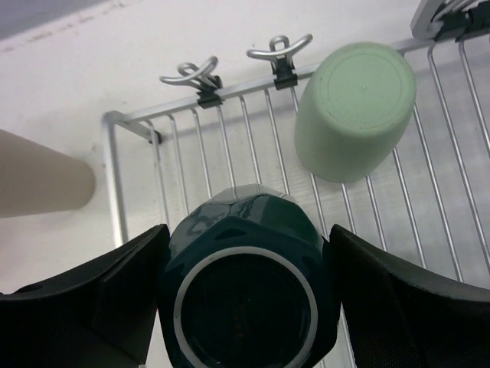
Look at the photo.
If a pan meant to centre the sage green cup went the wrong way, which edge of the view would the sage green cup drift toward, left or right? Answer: right
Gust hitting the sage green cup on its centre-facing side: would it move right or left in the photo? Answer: right
